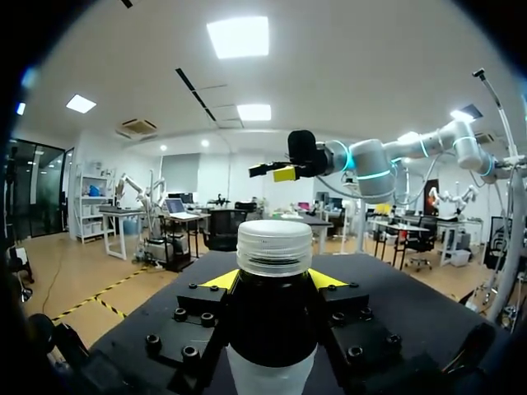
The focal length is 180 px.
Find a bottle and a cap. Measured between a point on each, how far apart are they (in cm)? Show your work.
Bottle: at (271, 328), depth ~ 8.2 cm
Cap: at (274, 246), depth ~ 8.4 cm
Offset across the image ~ 5.2 cm
Depth offset = 8.4 - 8.2 = 0.2 cm
Total distance = sqrt(offset across the image**2 + depth offset**2) = sqrt(5.2**2 + 0.2**2) = 5.2 cm
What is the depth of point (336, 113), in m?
2.38
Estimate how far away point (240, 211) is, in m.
1.87
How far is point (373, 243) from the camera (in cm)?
375.0
